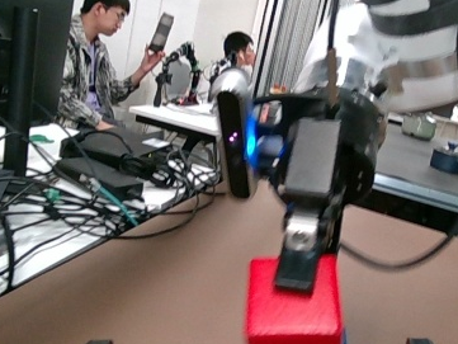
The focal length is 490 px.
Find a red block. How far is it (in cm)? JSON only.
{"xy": [294, 316], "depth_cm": 30.7}
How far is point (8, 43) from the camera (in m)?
0.94
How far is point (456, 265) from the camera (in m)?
1.10
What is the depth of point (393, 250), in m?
1.10
